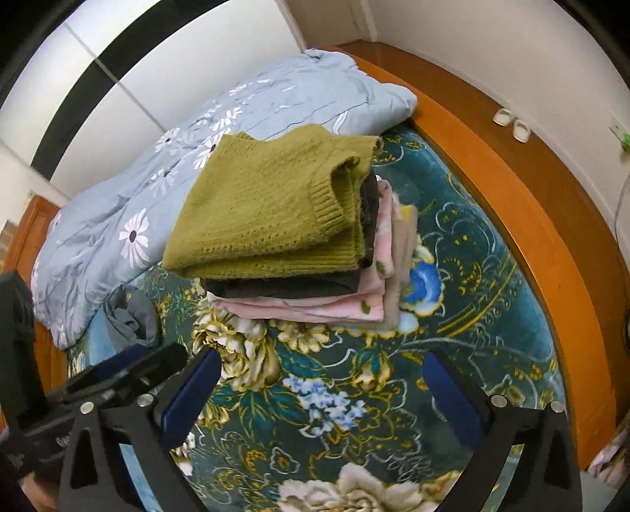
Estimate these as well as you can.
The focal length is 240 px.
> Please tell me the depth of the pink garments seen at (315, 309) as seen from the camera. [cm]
33.5 centimetres, roughly.
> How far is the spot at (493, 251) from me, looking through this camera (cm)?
Close to 33.7 centimetres.
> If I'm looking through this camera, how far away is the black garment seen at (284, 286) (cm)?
Roughly 30.8 centimetres from the viewpoint.
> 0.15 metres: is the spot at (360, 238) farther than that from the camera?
yep
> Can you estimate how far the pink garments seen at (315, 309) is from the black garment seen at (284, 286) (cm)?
Estimated: 5.9 centimetres.
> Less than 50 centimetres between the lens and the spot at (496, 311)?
yep
